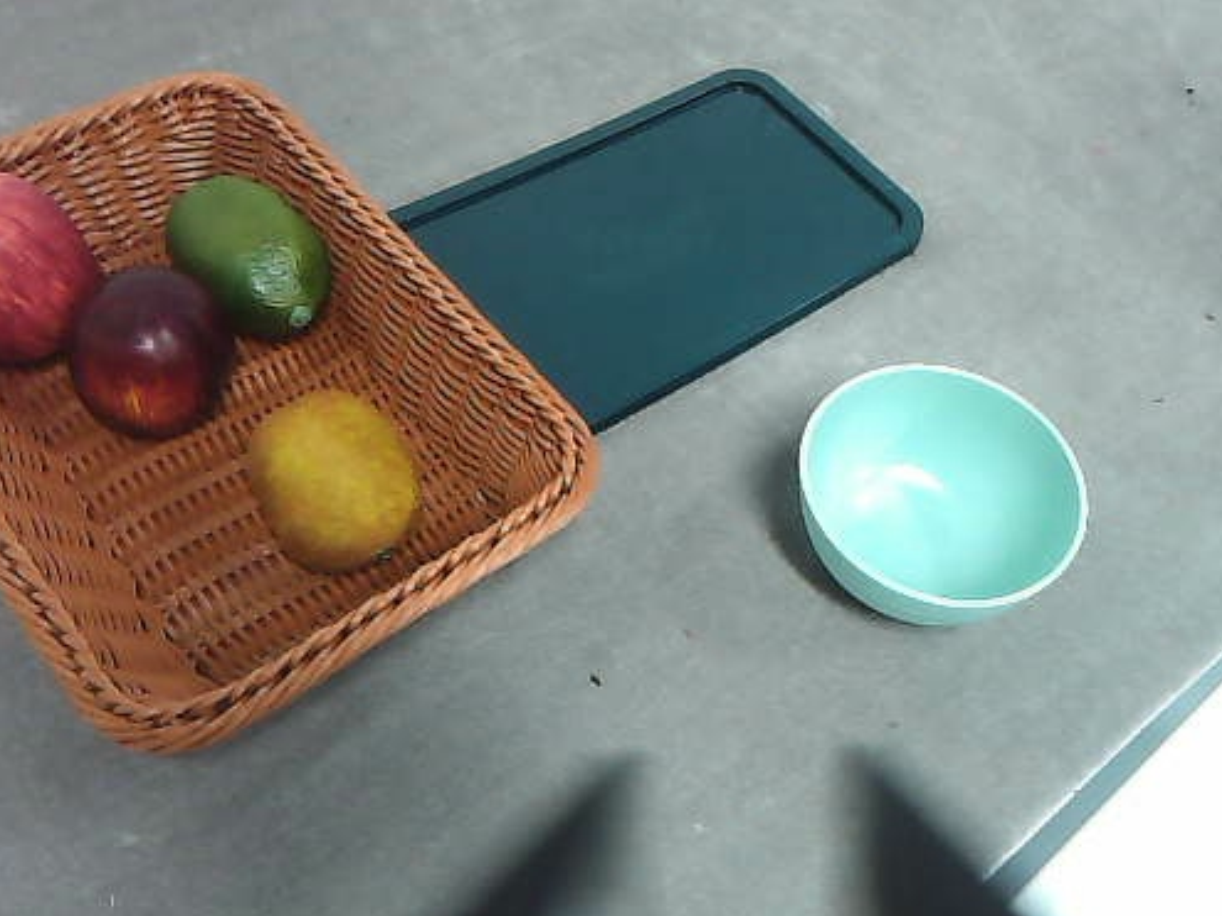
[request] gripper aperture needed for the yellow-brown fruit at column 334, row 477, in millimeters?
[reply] Approx. 57 mm.
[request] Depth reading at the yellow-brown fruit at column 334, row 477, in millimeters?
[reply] Approx. 416 mm.
